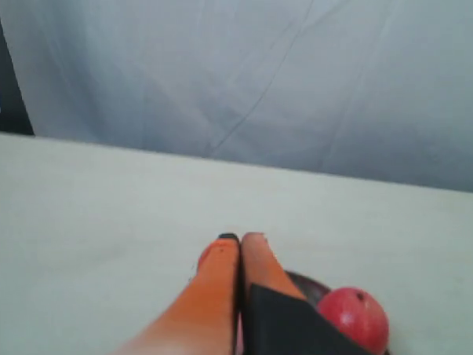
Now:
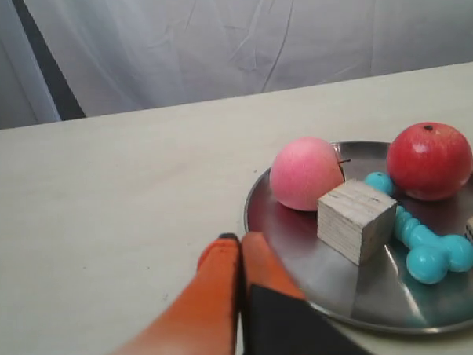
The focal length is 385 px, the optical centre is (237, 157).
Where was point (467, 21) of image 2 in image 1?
[423, 136]
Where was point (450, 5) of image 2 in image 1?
[414, 118]
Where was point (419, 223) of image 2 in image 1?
out of view
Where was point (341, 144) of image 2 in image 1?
hidden
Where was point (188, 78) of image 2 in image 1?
[152, 108]
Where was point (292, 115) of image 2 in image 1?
[243, 197]
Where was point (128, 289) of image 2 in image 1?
out of view
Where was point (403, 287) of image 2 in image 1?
out of view
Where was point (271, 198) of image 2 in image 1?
hidden
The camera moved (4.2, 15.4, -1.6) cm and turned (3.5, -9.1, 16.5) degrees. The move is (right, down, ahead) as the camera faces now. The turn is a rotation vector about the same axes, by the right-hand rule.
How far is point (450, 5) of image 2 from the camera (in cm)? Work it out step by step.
Same point in image 1: (414, 118)
Lens distortion: small
With the camera's turn undone = (414, 118) rotated by (-3.5, 9.1, -16.5) degrees = (475, 77)
Parallax in y = 77 - 5 = 72 px
Pixels from centre = 77 - 157 = -80 px
Depth = (focal length · move down - pixels from centre · move ahead) / parallax = (385 · 15.4 - (-80) · (-1.6)) / 72 = (5929 - 128) / 72 = 5801 / 72 = 80.6 cm
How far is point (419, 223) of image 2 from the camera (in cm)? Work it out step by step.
Same point in image 1: out of view, so can't triangulate
Estimated depth ≈ 36.0 cm
